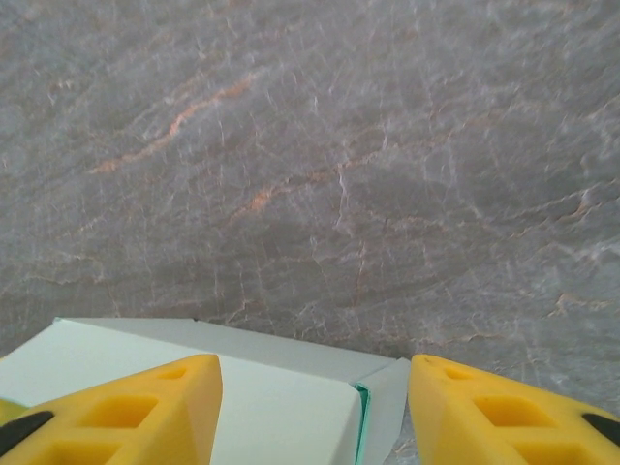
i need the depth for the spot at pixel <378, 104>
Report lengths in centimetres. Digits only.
25.6
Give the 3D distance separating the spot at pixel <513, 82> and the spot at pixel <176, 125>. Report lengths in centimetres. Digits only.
25.4
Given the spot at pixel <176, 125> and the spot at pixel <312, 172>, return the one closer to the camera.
spot at pixel <312, 172>
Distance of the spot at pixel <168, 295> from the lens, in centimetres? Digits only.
28.5
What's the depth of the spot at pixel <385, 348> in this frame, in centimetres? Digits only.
22.1
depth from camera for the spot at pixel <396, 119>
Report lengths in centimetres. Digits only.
24.9
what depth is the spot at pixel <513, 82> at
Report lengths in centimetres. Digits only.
22.6
